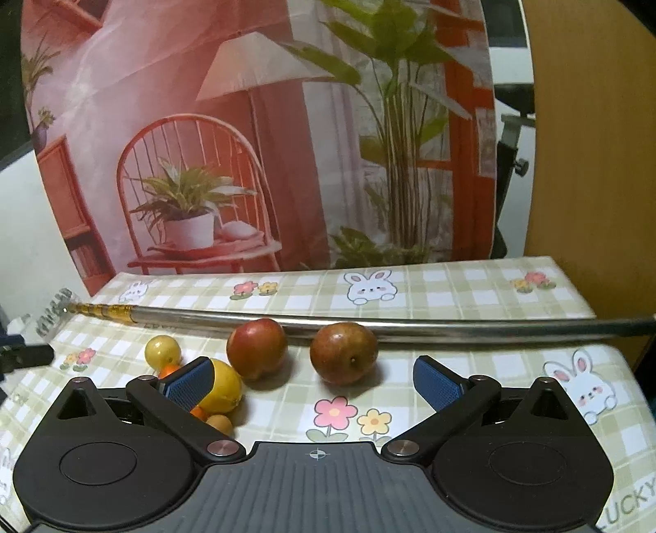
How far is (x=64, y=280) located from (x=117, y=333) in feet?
2.734

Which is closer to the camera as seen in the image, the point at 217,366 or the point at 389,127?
the point at 217,366

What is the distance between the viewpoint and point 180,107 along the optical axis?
0.545 m

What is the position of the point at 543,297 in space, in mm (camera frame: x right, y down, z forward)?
(327, 14, 353)

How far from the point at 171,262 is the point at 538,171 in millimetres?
880

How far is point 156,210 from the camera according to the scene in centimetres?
69.7

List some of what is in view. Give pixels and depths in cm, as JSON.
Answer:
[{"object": "brown-red apple", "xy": [343, 353], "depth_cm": 28.4}, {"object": "red apple", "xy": [257, 349], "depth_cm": 31.0}, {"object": "yellow lemon", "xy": [224, 386], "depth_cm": 28.0}]

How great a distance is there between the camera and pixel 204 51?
1.542 ft

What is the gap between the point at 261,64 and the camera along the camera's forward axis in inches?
19.30

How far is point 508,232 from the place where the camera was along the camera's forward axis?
0.903 m

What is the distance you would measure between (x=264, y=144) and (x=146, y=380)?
0.606 meters

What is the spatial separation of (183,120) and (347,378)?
62.7 centimetres

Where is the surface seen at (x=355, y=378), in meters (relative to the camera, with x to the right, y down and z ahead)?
(0.039, 0.089, 0.293)

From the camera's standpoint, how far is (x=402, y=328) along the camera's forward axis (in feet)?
1.078

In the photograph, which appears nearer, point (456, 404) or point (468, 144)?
point (456, 404)

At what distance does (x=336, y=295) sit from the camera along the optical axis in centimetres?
44.9

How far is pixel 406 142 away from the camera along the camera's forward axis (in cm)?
55.5

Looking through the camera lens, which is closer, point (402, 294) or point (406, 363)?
point (406, 363)
